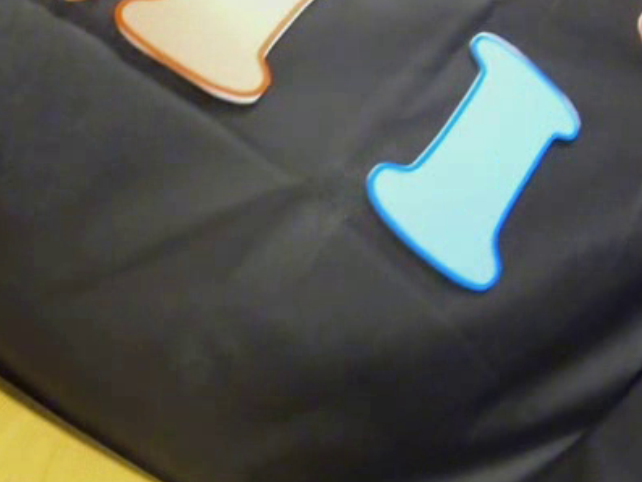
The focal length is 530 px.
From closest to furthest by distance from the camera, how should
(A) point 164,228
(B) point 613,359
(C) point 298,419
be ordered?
(A) point 164,228, (C) point 298,419, (B) point 613,359

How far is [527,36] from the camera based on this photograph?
1.842 ft

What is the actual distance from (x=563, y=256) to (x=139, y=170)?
19.43 inches

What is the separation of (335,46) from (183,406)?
42.0 cm

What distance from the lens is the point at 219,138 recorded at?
0.432 metres

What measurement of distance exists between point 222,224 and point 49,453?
0.276 metres

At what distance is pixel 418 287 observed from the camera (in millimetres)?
510

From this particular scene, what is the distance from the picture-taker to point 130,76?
15.64 inches

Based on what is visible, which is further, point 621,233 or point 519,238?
point 621,233

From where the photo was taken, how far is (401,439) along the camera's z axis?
55.0cm

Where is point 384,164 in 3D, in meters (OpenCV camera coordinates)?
(0.062, -0.083, 0.487)

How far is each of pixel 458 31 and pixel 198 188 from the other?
352 millimetres

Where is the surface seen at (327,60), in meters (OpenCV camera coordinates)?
(0.015, -0.193, 0.463)

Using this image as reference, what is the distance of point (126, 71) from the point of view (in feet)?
1.297

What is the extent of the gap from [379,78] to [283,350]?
312 mm

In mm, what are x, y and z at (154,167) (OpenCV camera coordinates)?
(-135, -74, 416)

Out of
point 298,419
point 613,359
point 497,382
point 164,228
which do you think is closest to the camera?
point 164,228

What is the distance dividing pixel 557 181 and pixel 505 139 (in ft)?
0.327

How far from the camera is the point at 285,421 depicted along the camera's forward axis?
19.23 inches

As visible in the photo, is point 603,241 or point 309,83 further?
point 603,241

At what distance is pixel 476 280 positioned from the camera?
1.758ft

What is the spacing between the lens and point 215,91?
421mm

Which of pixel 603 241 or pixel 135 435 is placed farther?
pixel 603 241
